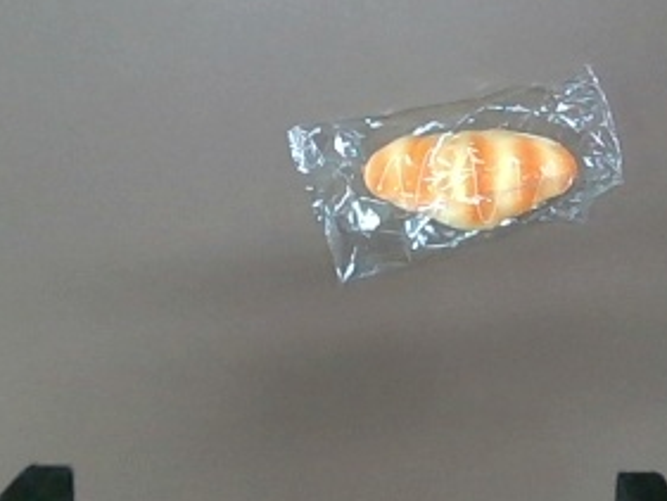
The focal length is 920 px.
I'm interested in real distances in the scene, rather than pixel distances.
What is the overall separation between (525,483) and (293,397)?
0.550ft

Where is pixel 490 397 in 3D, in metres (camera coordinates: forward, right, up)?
(0.626, 0.106, -0.097)

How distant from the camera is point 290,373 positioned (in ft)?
2.073

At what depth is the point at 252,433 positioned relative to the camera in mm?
642

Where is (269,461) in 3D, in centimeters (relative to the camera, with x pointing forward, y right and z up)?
(64.5, -4.2, -14.0)

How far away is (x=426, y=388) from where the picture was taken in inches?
24.70

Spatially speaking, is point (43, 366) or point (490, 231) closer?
point (490, 231)

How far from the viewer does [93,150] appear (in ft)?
2.009

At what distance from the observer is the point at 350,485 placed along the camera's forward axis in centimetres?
64.5

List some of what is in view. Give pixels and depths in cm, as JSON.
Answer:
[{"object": "wrapped roll", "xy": [459, 174], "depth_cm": 57.9}]

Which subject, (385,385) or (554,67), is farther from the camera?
(385,385)

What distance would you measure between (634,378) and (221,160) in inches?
12.25

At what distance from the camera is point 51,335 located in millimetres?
639

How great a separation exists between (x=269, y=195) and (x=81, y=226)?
12.6 cm

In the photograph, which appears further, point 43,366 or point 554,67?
point 43,366

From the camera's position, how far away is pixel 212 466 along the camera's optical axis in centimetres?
64.8

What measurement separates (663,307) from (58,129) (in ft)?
1.366

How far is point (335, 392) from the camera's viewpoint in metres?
0.632
